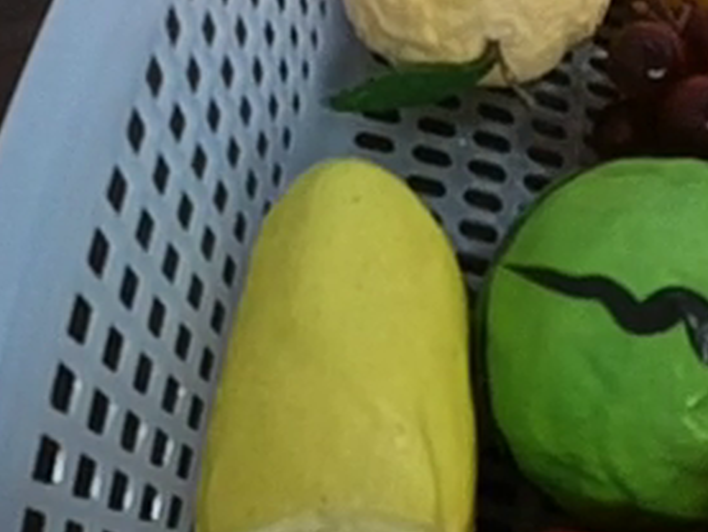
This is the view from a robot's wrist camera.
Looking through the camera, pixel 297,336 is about 15.4 cm away.
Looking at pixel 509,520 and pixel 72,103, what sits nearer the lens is pixel 72,103.
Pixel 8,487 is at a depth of 10.5 cm.
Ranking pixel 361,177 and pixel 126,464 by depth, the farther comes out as pixel 361,177.
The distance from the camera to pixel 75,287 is 11.9 cm.
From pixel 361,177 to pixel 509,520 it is 8.2 cm.
